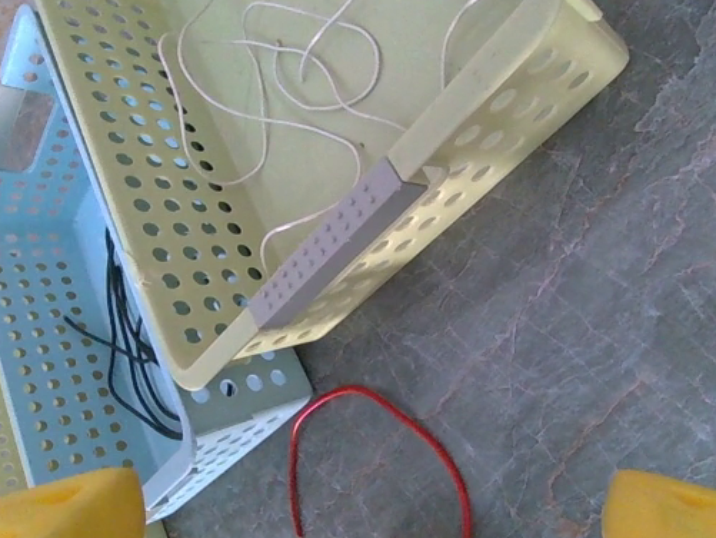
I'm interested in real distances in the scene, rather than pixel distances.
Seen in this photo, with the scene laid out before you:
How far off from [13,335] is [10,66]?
193mm

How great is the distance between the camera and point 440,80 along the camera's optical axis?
0.24m

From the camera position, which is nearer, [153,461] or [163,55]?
[163,55]

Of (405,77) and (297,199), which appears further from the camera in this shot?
(297,199)

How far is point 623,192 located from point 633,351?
0.06m

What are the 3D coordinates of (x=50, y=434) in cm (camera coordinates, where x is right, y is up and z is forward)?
(-21.5, -11.6, 39.1)

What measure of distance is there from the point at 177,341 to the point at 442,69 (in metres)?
0.16

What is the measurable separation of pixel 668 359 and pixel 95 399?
1.287 ft

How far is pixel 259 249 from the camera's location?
0.31 m

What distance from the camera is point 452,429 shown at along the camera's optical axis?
243mm

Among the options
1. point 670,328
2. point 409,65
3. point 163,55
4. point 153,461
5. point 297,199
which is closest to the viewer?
point 670,328

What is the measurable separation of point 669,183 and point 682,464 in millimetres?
94

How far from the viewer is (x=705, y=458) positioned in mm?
177

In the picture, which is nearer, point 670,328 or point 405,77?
point 670,328

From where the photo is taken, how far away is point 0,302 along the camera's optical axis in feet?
1.40

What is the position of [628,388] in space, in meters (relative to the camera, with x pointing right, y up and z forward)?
(0.095, -0.042, 0.193)

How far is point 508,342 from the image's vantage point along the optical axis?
224 millimetres

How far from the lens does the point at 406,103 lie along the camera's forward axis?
249mm

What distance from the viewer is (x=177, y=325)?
25.1cm

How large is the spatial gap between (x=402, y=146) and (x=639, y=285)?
0.332 feet

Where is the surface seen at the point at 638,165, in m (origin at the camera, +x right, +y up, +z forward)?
(0.096, 0.035, 0.189)

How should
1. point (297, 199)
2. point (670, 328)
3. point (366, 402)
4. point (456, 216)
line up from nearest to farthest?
point (670, 328) → point (456, 216) → point (366, 402) → point (297, 199)

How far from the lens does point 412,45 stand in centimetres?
24.6
